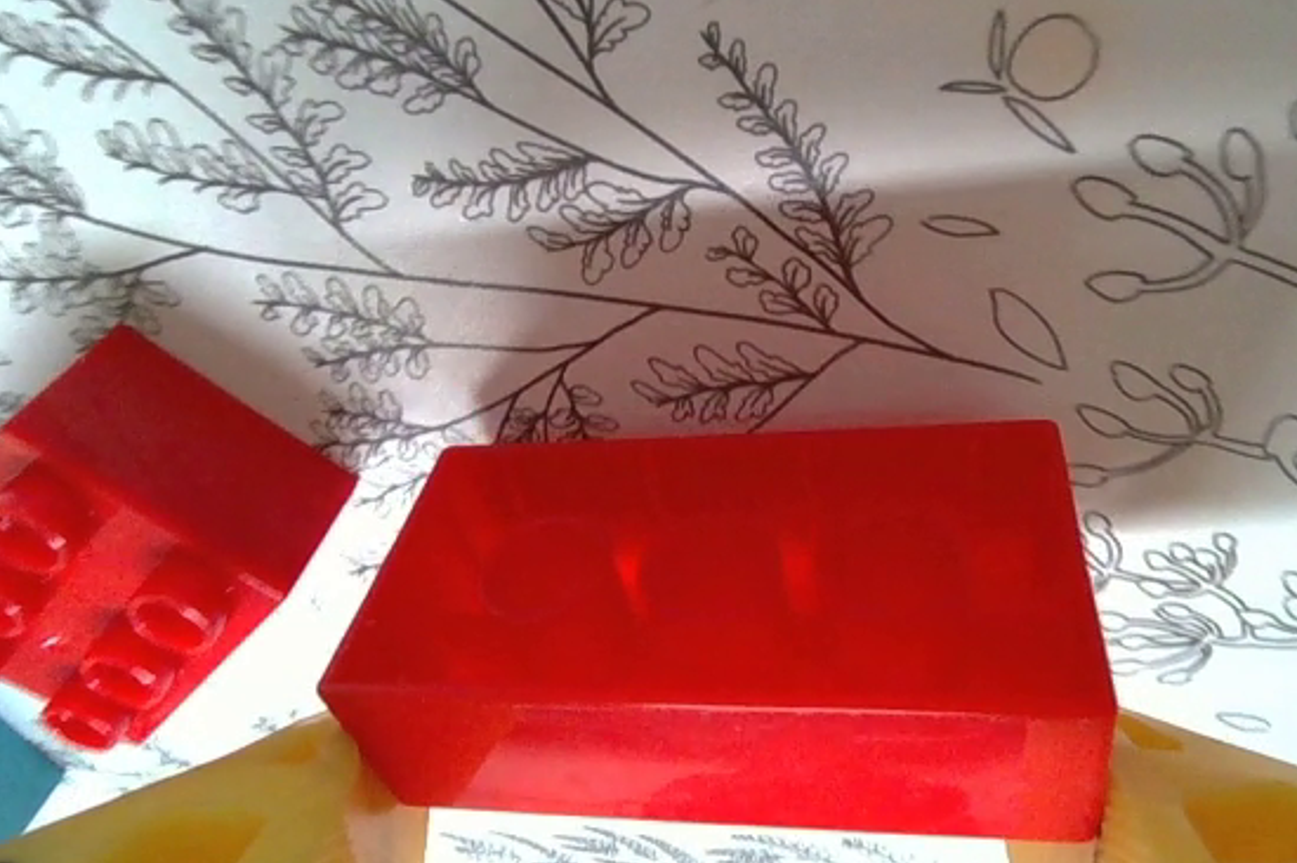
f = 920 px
[INFO] the red plastic brick seen at column 831, row 630 measured width (cm): 3.7
[INFO] the red plastic brick seen at column 831, row 630 camera range (cm): 7.7
[INFO] longest side of the red plastic brick seen at column 831, row 630 (cm): 6.5
